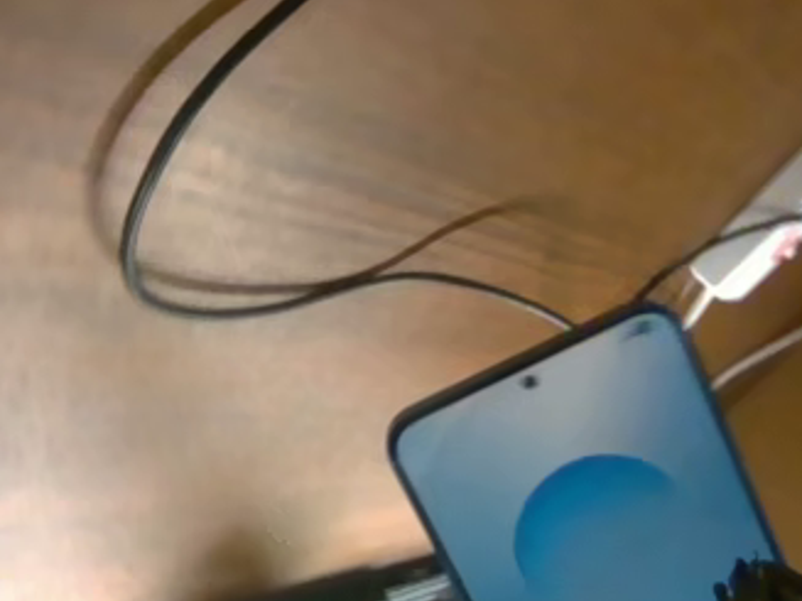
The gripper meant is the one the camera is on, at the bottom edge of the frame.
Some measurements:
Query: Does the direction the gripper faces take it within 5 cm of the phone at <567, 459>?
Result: Nope
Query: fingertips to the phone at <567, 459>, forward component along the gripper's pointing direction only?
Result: 8.2 cm
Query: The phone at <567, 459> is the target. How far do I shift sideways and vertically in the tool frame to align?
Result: 4.7 cm to the right; 4.0 cm down
